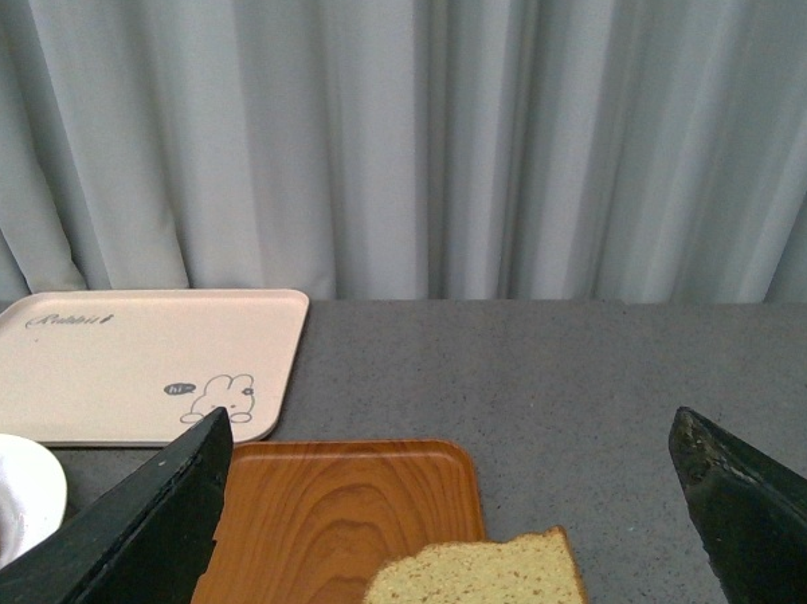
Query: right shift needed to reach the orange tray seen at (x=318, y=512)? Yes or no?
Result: No
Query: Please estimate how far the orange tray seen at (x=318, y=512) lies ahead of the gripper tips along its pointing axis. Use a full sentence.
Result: The axial distance from the jaws to the orange tray seen at (x=318, y=512) is 203 millimeters.
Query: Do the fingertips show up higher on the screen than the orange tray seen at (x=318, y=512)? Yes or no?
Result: Yes.
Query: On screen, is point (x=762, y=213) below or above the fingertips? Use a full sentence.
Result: Point (x=762, y=213) appears above the fingertips in the frame.
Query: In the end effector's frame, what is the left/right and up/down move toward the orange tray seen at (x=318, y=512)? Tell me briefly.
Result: The gripper should go 69 millimeters left and 284 millimeters down.
